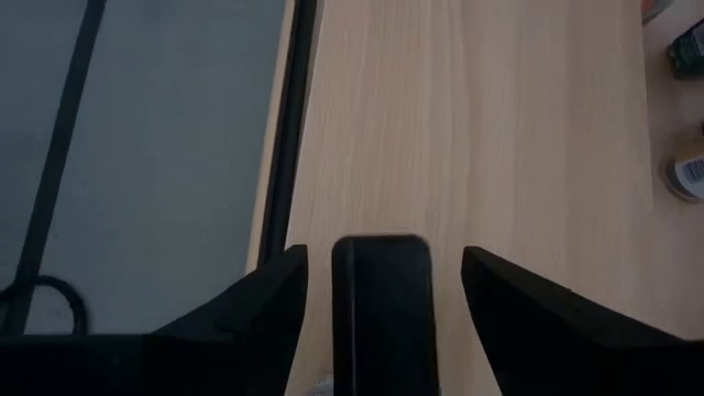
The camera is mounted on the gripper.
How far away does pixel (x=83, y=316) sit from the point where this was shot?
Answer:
42.8 in
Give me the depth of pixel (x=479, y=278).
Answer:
3.7 in
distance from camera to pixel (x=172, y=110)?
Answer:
48.6 in
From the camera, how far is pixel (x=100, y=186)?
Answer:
46.4 in
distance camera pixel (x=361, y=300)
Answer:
4.1 in
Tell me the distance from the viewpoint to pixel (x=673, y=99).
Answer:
14.1 in
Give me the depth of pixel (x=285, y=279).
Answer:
3.2 in
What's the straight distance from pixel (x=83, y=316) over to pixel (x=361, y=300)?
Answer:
52.5 in
